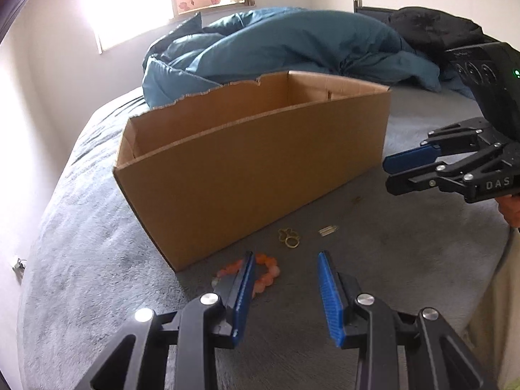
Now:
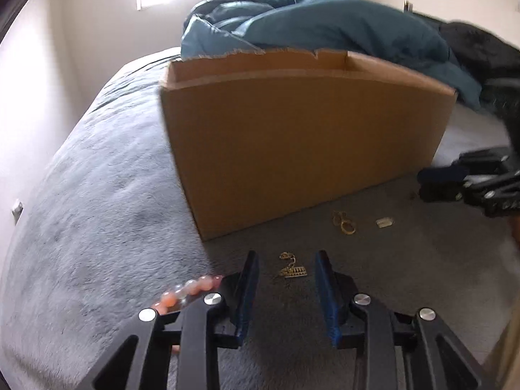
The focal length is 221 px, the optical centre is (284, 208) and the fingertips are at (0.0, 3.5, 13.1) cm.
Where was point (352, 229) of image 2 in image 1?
[296, 242]
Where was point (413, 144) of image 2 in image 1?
[357, 150]
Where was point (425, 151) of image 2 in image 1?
[370, 154]
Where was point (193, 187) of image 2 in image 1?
[159, 235]
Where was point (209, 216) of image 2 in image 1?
[176, 253]
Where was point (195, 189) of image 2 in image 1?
[161, 236]
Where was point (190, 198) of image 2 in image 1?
[158, 244]
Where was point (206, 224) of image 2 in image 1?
[176, 259]
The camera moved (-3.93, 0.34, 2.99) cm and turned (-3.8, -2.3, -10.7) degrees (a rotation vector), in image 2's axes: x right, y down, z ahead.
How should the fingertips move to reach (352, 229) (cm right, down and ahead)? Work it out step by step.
Same point in image 1: (296, 242)
Lens distortion: small
With the camera's turn undone = (296, 242) rotated by (3.8, 2.3, 10.7) degrees = (300, 230)
Parallax in x = 300 - 352 = -52 px
Pixels from centre = 300 - 284 = 16 px
Depth = (focal length × move right - pixels from centre × move ahead) / parallax = (221 × (-3.93) - 16 × 2.99) / (-52) = (-868.53 - 47.84) / (-52) = -916.37 / (-52) = 17.6 cm
Right of the camera ≈ 5.7 cm
Down from the camera ≈ 1.8 cm
Offset = (right, down, depth) - fingertips = (5.7, 1.8, 17.6) - (0.0, 3.5, 13.1) = (5.7, -1.7, 4.5) cm
If I closed now, would that point be between the fingertips? no
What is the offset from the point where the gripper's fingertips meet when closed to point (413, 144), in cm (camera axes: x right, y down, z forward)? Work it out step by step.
Same point in image 1: (357, 150)
Lens distortion: too large to triangulate
Depth ≈ 19.2 cm
Right of the camera ≈ 13.3 cm
Down from the camera ≈ -6.5 cm
Offset = (right, down, depth) - fingertips = (13.3, -6.5, 19.2) - (0.0, 3.5, 13.1) = (13.3, -10.0, 6.1) cm
If I closed now, would that point be between the fingertips? no
